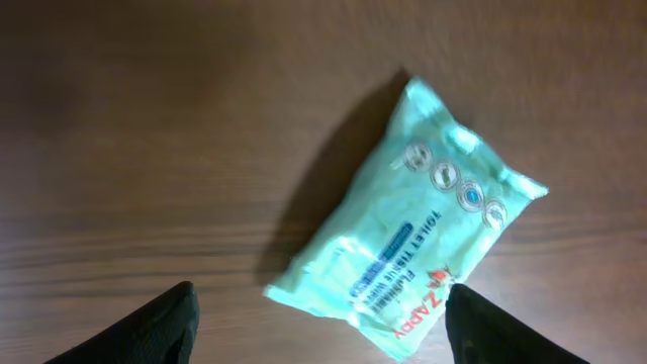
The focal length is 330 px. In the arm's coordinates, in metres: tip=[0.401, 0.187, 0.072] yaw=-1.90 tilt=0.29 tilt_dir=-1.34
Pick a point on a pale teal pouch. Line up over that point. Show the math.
Pale teal pouch: pixel (437, 196)
Spot straight below the gripper: (284, 207)
Gap right in the picture ≈ 0.064 m
Gap up in the picture ≈ 0.013 m
Picture right, in the arm's axes = (cos(yaw), sin(yaw)) = (cos(-1.90), sin(-1.90)) = (-0.323, -0.946)
Picture up, in the arm's axes = (-sin(yaw), cos(yaw)) = (0.946, -0.323)
Move = gap right × picture right + gap up × picture up = 0.064 × (-0.323, -0.946) + 0.013 × (0.946, -0.323) = (-0.008, -0.065) m
Goal = tip + move = (0.401, 0.187) + (-0.008, -0.065) = (0.393, 0.122) m
Length of the move = √((-0.008)² + (-0.065)²) = 0.065 m
Lined up to begin with (within 0.02 m)? 0.065 ≥ 0.02, so no
